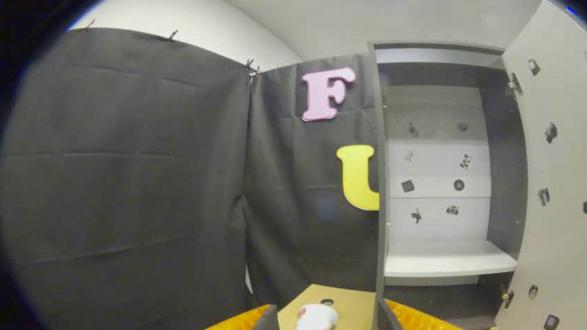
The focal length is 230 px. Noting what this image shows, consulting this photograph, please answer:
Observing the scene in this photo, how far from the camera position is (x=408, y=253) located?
0.532 meters

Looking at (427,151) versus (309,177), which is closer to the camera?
(427,151)

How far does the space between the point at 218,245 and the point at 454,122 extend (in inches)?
47.29

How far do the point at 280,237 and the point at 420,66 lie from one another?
1.032m

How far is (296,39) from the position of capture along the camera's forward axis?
2486 mm

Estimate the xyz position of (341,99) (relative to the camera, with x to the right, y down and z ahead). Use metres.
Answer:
(0.227, -0.380, 1.065)

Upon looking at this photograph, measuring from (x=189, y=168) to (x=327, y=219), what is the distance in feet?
2.337

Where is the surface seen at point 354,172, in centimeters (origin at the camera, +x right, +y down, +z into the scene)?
(26.7, 3.4, 95.6)

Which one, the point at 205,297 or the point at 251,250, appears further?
the point at 251,250

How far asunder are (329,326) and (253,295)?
74.0 cm

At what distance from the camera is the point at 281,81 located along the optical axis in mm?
1257

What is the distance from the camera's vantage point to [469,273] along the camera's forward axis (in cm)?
33.5

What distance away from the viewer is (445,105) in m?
0.649

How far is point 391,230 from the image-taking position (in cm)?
69.8

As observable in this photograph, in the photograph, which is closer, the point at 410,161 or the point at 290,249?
the point at 410,161

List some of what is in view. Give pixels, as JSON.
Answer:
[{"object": "cabinet door", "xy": [574, 182]}]

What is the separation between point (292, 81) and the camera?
3.974 ft

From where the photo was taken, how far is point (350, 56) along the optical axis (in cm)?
109.6
